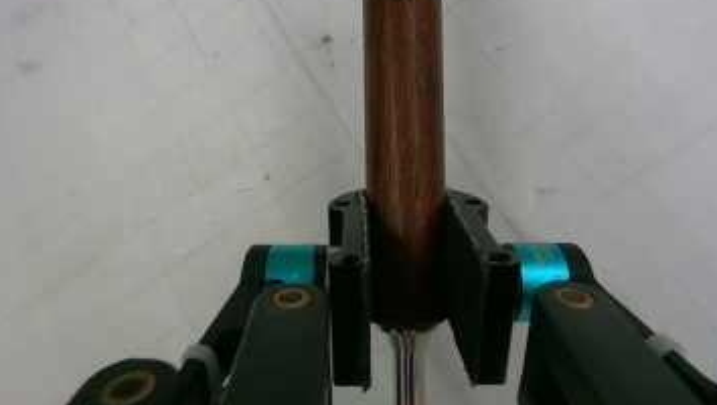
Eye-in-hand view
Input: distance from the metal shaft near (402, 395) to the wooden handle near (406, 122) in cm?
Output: 5.8 centimetres
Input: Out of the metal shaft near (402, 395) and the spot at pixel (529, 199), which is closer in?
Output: the metal shaft near (402, 395)
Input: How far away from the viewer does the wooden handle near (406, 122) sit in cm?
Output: 9.2 centimetres
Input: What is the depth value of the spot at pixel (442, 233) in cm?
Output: 9.2 centimetres
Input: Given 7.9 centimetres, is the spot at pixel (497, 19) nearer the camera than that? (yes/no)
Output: no
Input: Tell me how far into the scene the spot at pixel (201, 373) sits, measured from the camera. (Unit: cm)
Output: 6.0 centimetres
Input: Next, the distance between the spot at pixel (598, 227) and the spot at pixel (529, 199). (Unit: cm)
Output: 1.9 centimetres
